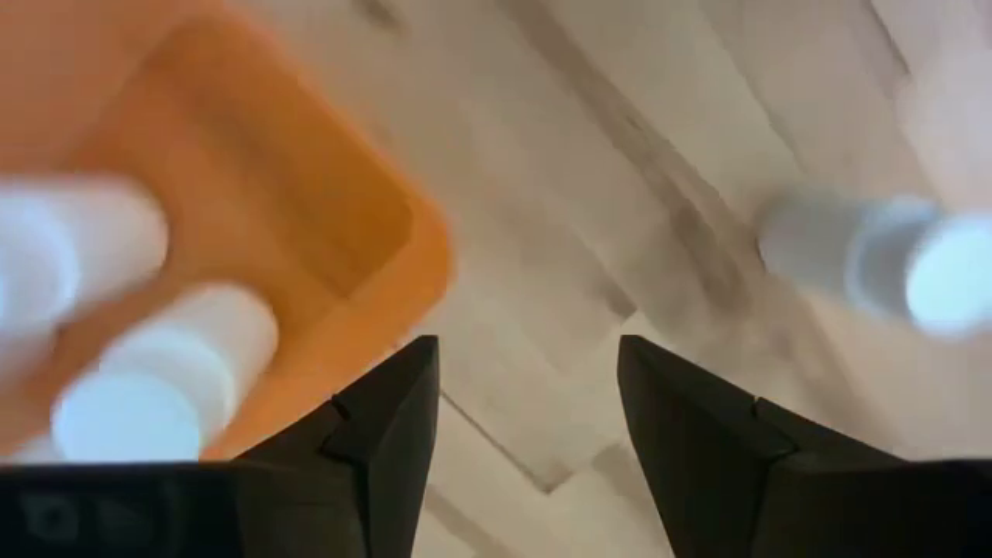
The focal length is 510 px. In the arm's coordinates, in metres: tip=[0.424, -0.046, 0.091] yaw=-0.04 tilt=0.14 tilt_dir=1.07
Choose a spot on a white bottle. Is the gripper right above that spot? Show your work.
White bottle: pixel (152, 403)
Where the gripper would land: (504, 268)
Gap right in the picture ~ -0.096 m
Gap up in the picture ~ -0.017 m
Picture right, in the arm's axes = (cos(yaw), sin(yaw)) = (cos(-0.04), sin(-0.04)) = (0.999, -0.040)
Picture up, in the arm's axes = (-sin(yaw), cos(yaw)) = (0.040, 0.999)
Move = gap right * picture right + gap up * picture up = -0.096 * (0.999, -0.040) + (-0.017) * (0.040, 0.999) = (-0.097, -0.013) m
Goal = tip + move = (0.424, -0.046) + (-0.097, -0.013) = (0.327, -0.059) m
Length of the move = sqrt((-0.097)**2 + (-0.013)**2) = 0.098 m
Lined up (within 0.02 m)? 0.098 >= 0.02, so no
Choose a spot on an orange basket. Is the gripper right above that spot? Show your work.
Orange basket: pixel (152, 93)
Where the gripper would land: (504, 268)
Gap right in the picture ~ -0.124 m
Gap up in the picture ~ 0.066 m
Picture right, in the arm's axes = (cos(yaw), sin(yaw)) = (cos(-0.04), sin(-0.04)) = (0.999, -0.040)
Picture up, in the arm's axes = (-sin(yaw), cos(yaw)) = (0.040, 0.999)
Move = gap right * picture right + gap up * picture up = -0.124 * (0.999, -0.040) + 0.066 * (0.040, 0.999) = (-0.121, 0.071) m
Goal = tip + move = (0.424, -0.046) + (-0.121, 0.071) = (0.303, 0.025) m
Length of the move = sqrt((-0.121)**2 + 0.071**2) = 0.140 m
Lined up (within 0.02 m)? 0.140 >= 0.02, so no
